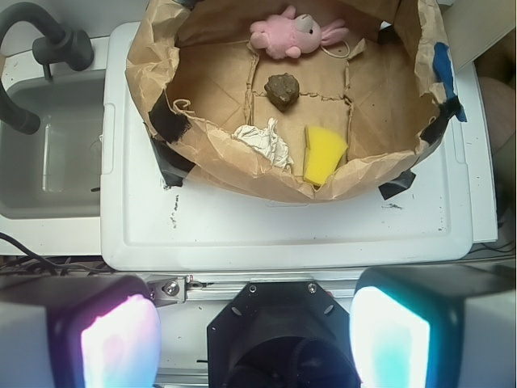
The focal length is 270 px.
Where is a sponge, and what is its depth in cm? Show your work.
Position in the image: (323, 153)
Endpoints: (305, 156), (342, 158)
Span in pixels = √((342 − 305)² + (158 − 156)²) = 37 px
Real span ≈ 3.5 cm
Distance from the camera = focal length × real span / span in pixels = 270 × 3.5 / 37 = 25.5 cm
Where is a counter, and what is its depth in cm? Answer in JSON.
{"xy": [243, 234], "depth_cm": 28.6}
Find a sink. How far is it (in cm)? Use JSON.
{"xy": [48, 153], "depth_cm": 37.5}
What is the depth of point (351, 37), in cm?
29.5
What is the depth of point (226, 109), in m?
0.292
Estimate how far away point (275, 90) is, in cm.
26.9
